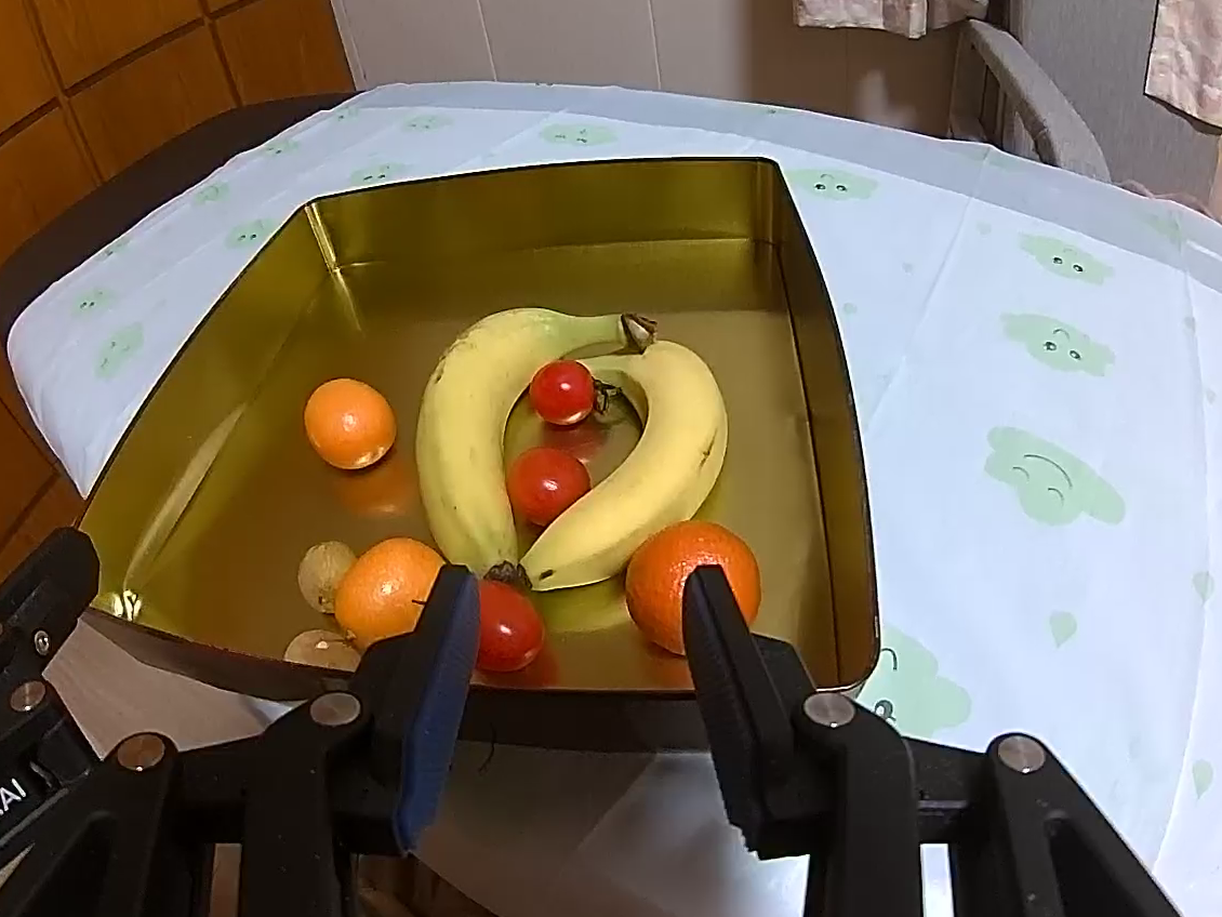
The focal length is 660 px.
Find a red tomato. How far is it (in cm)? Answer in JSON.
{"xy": [560, 388], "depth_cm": 26.4}
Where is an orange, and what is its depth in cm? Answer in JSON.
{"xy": [350, 423], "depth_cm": 25.1}
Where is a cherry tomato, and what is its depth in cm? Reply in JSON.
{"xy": [542, 481], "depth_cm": 22.6}
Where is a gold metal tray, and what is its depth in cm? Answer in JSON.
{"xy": [212, 496], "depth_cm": 27.2}
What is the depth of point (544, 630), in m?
0.209
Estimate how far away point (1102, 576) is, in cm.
18.3
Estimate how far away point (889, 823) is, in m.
0.054
